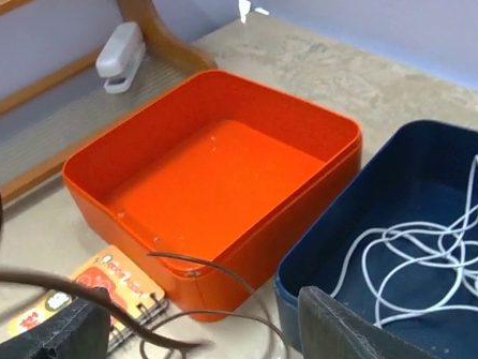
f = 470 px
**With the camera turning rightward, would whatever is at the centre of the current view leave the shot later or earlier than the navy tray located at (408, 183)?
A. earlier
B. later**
A.

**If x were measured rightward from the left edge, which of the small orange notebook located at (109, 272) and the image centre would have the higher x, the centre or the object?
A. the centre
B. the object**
A.

